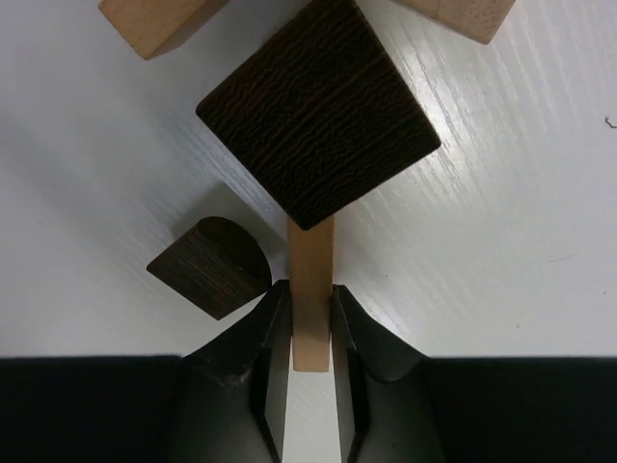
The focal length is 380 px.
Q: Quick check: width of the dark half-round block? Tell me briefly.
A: Somewhere near 3.3cm.
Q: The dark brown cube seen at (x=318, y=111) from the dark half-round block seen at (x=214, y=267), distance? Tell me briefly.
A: About 8.6cm apart.
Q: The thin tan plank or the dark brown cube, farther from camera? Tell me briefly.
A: The thin tan plank, by depth.
